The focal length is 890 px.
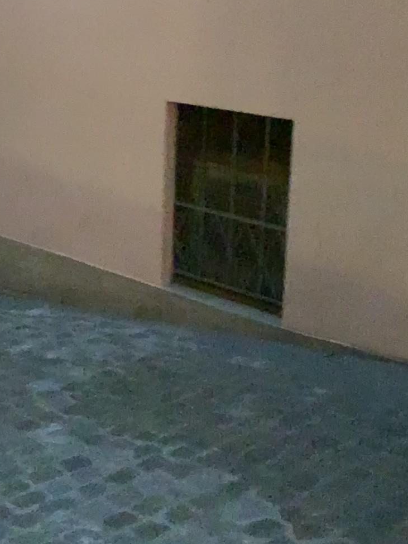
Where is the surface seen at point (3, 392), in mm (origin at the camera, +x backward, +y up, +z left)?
(-3695, -475, 800)

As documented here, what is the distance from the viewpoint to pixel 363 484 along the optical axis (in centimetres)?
276

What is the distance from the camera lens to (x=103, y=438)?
10.5 ft

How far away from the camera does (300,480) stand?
281 cm

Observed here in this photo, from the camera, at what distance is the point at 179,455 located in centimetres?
304

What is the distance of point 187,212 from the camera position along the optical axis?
4.47 metres

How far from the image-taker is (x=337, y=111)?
143 inches

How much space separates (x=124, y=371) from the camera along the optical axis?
3.88 m

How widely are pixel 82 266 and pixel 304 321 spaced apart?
141cm

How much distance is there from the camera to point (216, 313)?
4.40 meters

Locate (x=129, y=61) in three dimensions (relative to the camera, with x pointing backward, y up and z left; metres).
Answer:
(-4.32, 1.03, 0.37)

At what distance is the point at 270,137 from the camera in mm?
3926

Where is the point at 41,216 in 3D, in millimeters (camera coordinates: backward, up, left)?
(-4991, 309, 903)
